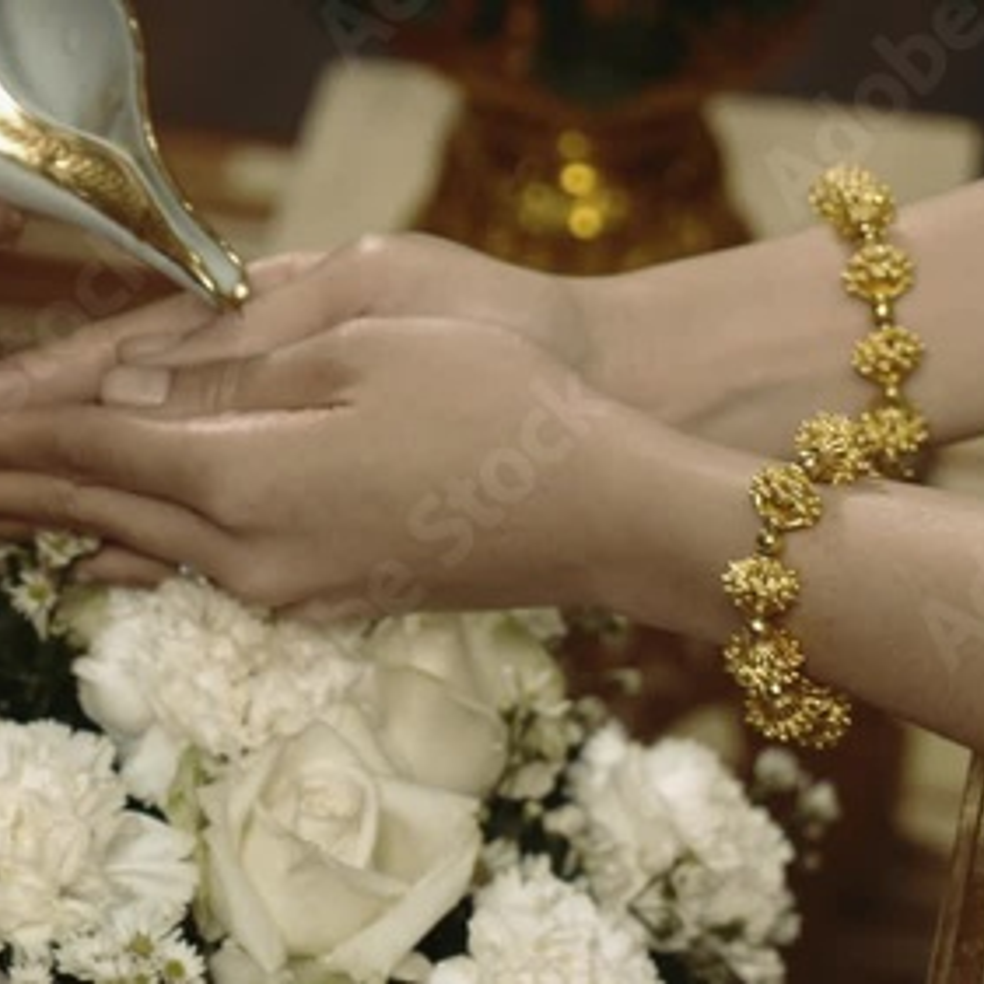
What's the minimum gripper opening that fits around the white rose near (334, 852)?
2.3 in

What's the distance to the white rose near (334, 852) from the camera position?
31.6 in

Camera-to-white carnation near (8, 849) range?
30.5 in

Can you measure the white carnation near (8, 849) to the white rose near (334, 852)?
2.9 in

